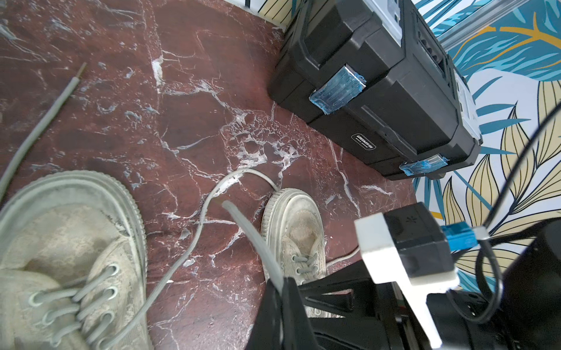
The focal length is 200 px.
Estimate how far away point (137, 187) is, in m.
0.22
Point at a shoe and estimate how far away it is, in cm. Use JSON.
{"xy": [73, 238], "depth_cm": 15.6}
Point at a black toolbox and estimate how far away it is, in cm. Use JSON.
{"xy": [410, 119], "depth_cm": 31.4}
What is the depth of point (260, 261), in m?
0.28
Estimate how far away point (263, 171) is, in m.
0.32
